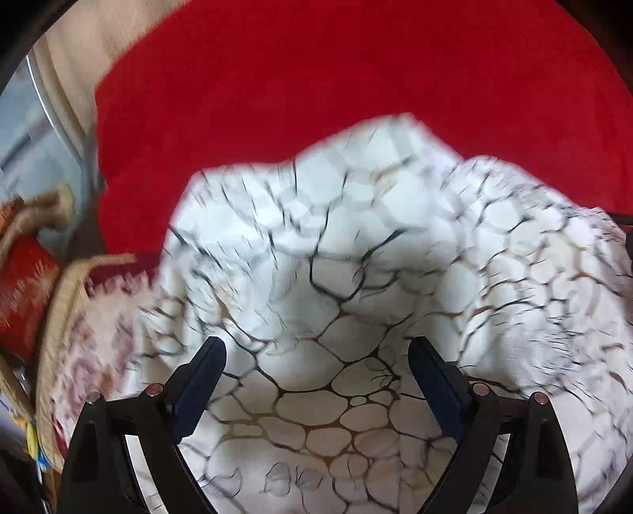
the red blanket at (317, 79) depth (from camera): 20.5 centimeters
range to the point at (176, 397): 6.7 centimeters
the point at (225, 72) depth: 21.8 centimeters
